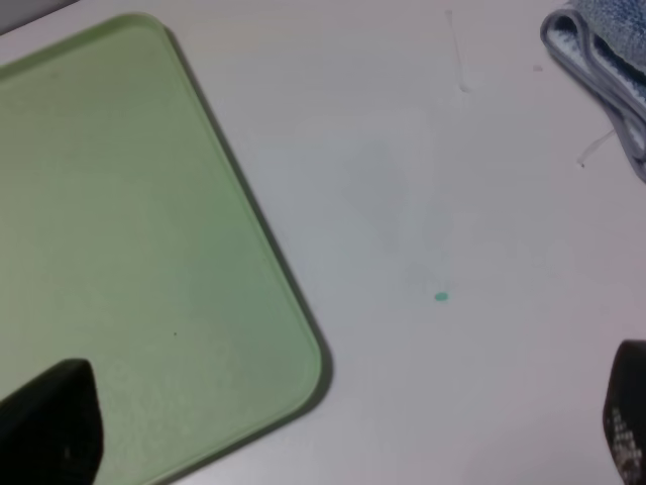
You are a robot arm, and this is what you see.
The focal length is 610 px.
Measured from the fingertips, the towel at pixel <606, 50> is 40.0 centimetres away.
